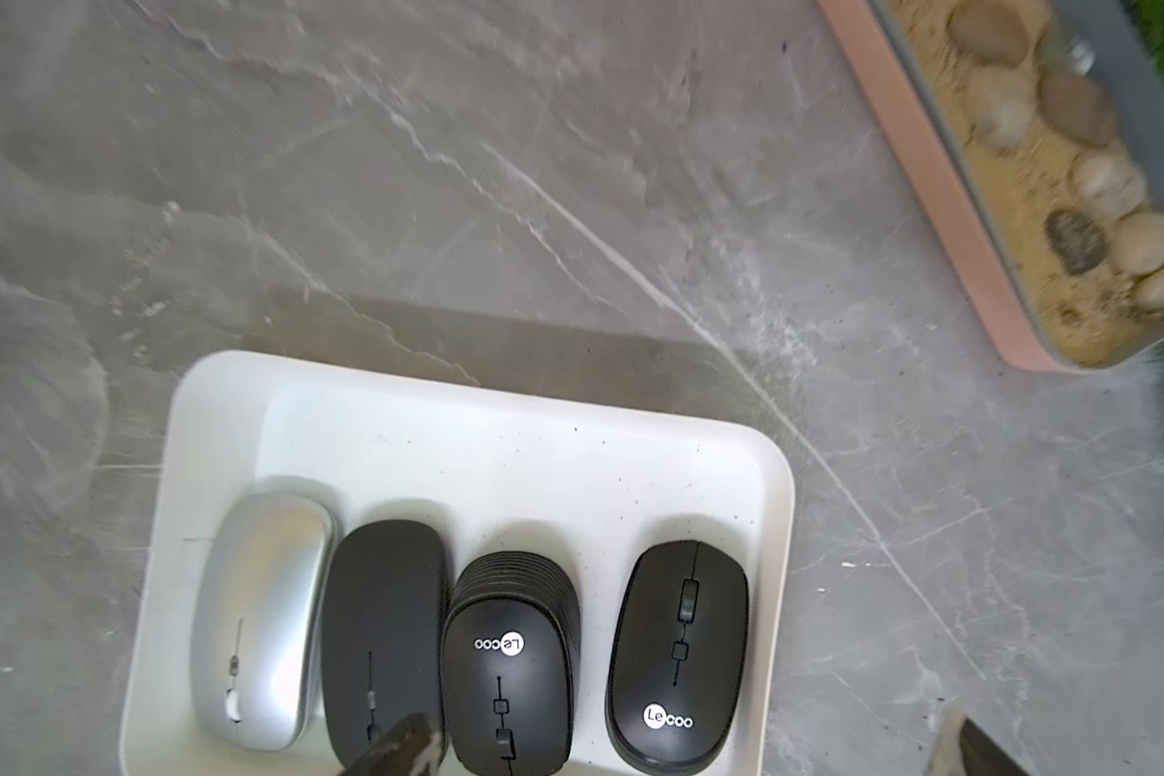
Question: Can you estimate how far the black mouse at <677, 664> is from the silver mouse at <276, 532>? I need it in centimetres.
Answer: 19.5 cm

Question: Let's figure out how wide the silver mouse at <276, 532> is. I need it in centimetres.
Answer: 5.3 cm

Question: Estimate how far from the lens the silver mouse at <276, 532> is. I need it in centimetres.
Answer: 26.3 cm

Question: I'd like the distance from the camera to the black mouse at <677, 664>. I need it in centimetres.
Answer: 24.1 cm

